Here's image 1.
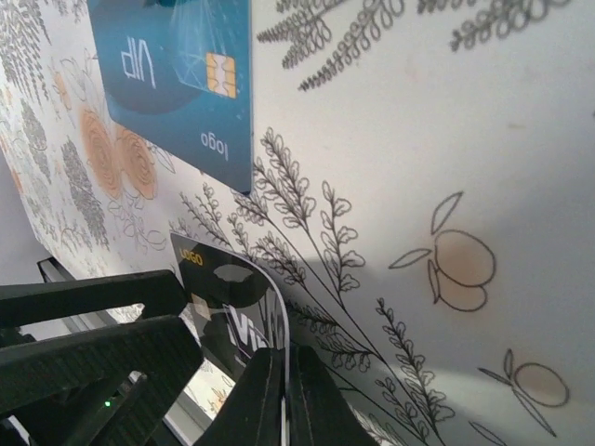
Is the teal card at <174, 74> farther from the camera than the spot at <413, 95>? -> Yes
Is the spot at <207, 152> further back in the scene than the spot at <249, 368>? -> Yes
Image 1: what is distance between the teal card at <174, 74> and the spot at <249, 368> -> I get 0.074 metres.
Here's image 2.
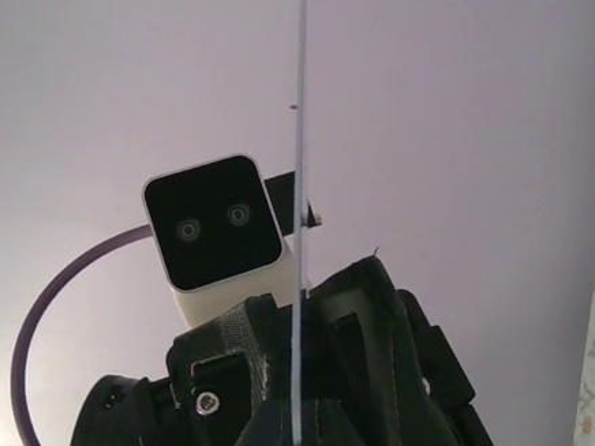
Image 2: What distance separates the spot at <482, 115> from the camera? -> 0.719 metres.
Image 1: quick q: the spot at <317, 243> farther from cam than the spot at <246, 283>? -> No
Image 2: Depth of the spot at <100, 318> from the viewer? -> Approximately 0.722 metres.
